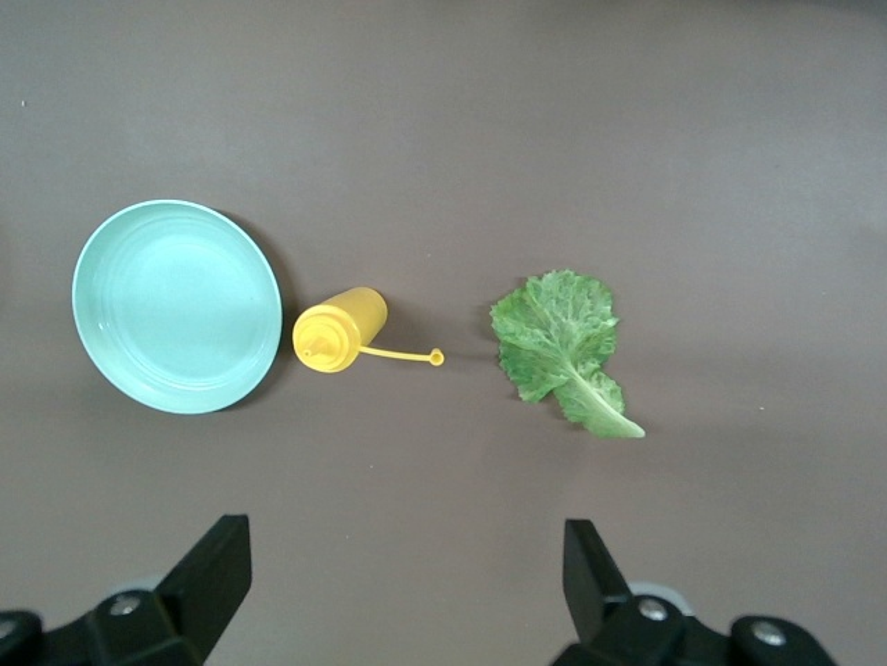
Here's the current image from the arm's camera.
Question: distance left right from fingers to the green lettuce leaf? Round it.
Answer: 11 cm to the right, roughly.

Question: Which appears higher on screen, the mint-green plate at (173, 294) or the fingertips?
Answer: The mint-green plate at (173, 294) is higher in the camera image.

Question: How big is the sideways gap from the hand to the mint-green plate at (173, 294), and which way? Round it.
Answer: Just about 25 cm to the left.

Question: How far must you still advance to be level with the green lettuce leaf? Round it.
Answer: About 33 cm along the axis.

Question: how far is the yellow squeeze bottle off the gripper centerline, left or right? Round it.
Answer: 6 cm to the left or so.

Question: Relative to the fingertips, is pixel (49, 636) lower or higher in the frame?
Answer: Pixel (49, 636) is lower in the frame.

